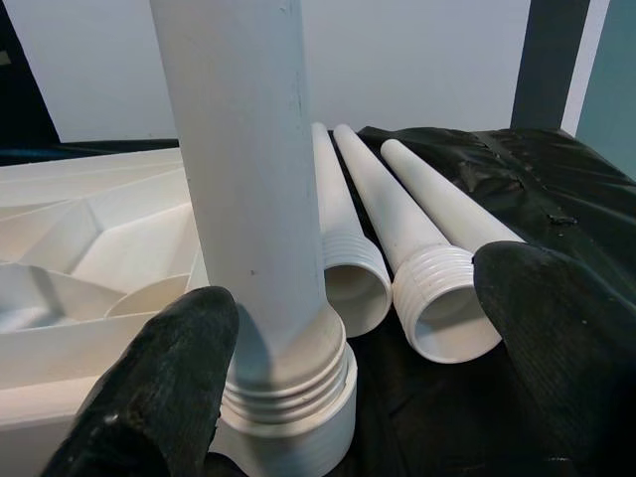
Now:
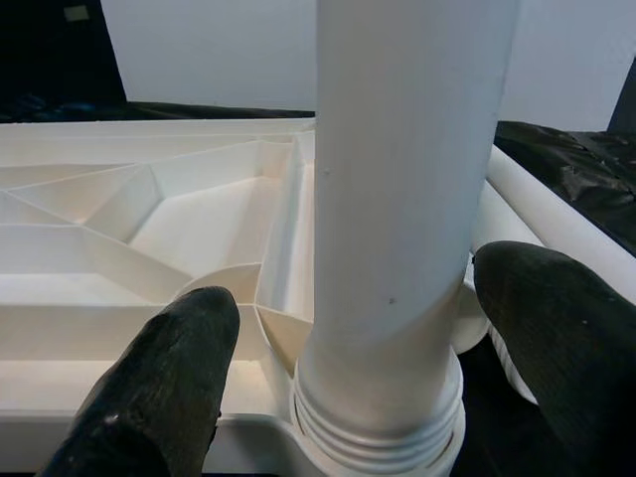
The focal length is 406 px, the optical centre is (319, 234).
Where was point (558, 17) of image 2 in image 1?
[453, 33]
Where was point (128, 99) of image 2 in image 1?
[62, 141]
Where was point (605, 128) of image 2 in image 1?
[508, 126]
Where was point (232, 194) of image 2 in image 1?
[169, 219]
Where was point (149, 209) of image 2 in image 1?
[87, 241]
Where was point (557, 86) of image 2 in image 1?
[462, 93]
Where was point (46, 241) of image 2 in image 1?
out of view
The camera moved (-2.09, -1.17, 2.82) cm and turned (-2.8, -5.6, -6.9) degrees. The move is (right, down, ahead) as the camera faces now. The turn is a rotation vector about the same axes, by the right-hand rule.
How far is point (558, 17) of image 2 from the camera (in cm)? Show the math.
Same point in image 1: (453, 33)
Lens distortion: small
With the camera's turn undone = (453, 33) rotated by (2.8, 5.6, 6.9) degrees = (529, 20)
Parallax in x = 529 - 558 = -29 px
Pixels from centre = 529 - 319 = 210 px
Depth = (focal length * move right - pixels from centre * move ahead) / parallax = (406 * (-2.09) - 210 * 2.82) / (-29) = (-848.54 - 592.2) / (-29) = -1440.74 / (-29) = 49.7 cm
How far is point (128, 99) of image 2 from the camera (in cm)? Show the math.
Same point in image 1: (62, 141)
Lens distortion: small
With the camera's turn undone = (62, 141) rotated by (2.8, 5.6, 6.9) degrees = (125, 99)
Parallax in x = 125 - 128 = -3 px, too small to triangulate
Estimated depth: about 68.3 cm
